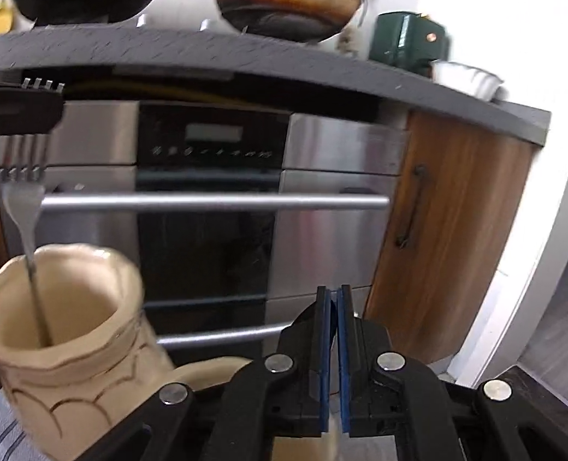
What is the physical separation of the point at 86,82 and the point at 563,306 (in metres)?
2.04

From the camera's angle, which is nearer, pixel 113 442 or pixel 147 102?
pixel 113 442

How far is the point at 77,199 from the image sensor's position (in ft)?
1.06

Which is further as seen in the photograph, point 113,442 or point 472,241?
point 472,241

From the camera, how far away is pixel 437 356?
843 millimetres

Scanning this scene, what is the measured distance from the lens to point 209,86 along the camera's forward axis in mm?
453

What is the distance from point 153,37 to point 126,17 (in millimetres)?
375

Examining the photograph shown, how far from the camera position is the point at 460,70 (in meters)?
0.65

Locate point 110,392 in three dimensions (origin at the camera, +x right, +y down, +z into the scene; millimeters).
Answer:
(-69, 62, 107)

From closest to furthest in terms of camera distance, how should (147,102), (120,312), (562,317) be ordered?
(120,312), (147,102), (562,317)

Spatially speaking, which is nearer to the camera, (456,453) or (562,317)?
(456,453)

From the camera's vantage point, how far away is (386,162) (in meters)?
0.49

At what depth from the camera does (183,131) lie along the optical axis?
377 mm

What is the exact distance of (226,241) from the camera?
0.46 metres

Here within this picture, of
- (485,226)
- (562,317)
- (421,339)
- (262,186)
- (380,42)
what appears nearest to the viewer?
(262,186)

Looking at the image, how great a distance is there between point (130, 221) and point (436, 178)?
49.4 cm

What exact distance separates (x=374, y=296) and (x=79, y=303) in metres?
0.55

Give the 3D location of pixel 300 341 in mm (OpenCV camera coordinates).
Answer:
(4, 32, 93)

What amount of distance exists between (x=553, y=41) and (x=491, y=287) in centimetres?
68.1

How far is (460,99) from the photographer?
0.46m

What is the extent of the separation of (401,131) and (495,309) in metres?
0.61

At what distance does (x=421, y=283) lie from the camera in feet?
2.15

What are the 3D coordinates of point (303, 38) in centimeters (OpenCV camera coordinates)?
(3.0, -38.4, 59.5)
